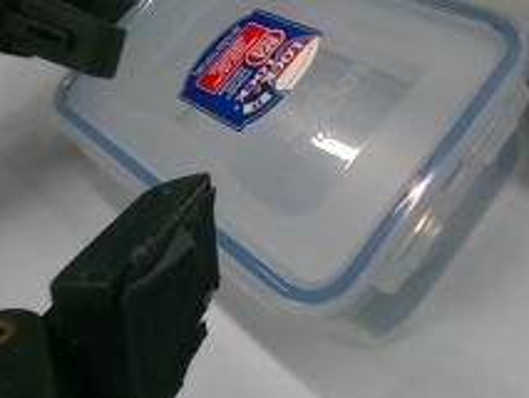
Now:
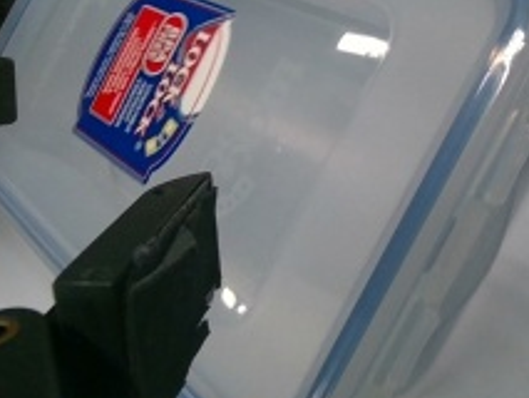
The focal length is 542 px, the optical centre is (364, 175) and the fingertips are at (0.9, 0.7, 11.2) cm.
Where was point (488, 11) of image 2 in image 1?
[491, 52]
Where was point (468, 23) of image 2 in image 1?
[476, 59]
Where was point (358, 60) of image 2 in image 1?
[398, 75]
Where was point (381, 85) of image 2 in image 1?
[412, 91]
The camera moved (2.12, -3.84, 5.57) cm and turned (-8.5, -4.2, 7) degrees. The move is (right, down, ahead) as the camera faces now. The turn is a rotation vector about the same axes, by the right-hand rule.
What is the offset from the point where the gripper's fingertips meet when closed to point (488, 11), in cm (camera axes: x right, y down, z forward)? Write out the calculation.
Match in image 1: (491, 52)
Lens distortion: small
Without the rotation = (491, 52) rotated by (8.5, 4.2, -7) degrees = (519, -58)
Disparity in y = -58 - 11 = -69 px
Pixels from centre = -58 - 175 = -233 px
Depth = (focal length * move down - pixels from centre * move ahead) / disparity = (542 * (-3.84) - (-233) * 5.57) / (-69) = (-2081.28 - (-1297.81)) / (-69) = -783.47 / (-69) = 11.4 cm
Right of the camera = (x - centre x) * depth / focal length = (488 - 364) * 11.4 / 542 = 2.6 cm
Down from the camera = (y - centre y) * depth / focal length = (11 - 175) * 11.4 / 542 = -3.4 cm
Offset = (right, down, depth) - fingertips = (2.6, -3.4, 11.4) - (0.9, 0.7, 11.2) = (1.7, -4.1, 0.2) cm
If I closed now, would that point be between the fingertips? no
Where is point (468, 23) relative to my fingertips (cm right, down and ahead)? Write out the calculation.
Match in image 1: (476, 59)
Lens distortion: small
Without the rotation = (476, 59) rotated by (8.5, 4.2, -7) degrees = (503, -48)
Disparity in y = -48 - 23 = -71 px
Pixels from centre = -48 - 175 = -223 px
Depth = (focal length * move down - pixels from centre * move ahead) / disparity = (542 * (-3.84) - (-223) * 5.57) / (-71) = (-2081.28 - (-1242.11)) / (-71) = -839.17 / (-71) = 11.8 cm
Right of the camera = (x - centre x) * depth / focal length = (468 - 364) * 11.8 / 542 = 2.3 cm
Down from the camera = (y - centre y) * depth / focal length = (23 - 175) * 11.8 / 542 = -3.3 cm
Offset = (right, down, depth) - fingertips = (2.3, -3.3, 11.8) - (0.9, 0.7, 11.2) = (1.4, -4.0, 0.6) cm
If I closed now, would that point be between the fingertips? no
